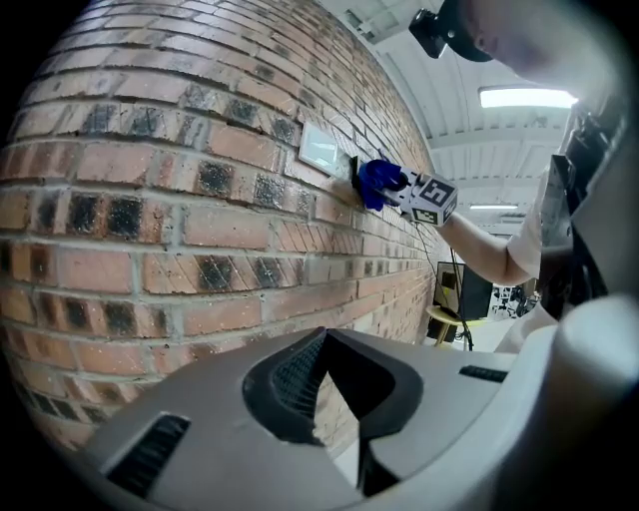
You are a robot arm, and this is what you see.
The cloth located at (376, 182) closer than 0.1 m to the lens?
No
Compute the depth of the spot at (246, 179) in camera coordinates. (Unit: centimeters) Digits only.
18.8
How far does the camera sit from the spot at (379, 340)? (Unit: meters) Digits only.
0.086
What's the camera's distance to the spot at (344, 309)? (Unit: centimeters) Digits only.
36.6
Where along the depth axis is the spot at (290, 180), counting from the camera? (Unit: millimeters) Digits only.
236
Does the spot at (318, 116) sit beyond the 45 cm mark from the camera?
No
